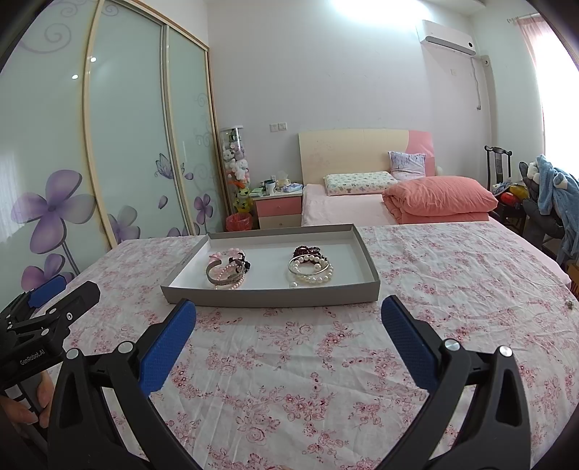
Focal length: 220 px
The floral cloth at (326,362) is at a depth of 20.8 cm.
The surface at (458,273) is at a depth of 29.9 cm.
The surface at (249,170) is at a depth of 237.4 cm.
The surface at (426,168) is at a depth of 200.9 cm.
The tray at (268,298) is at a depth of 29.0 cm.
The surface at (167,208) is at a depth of 144.7 cm.
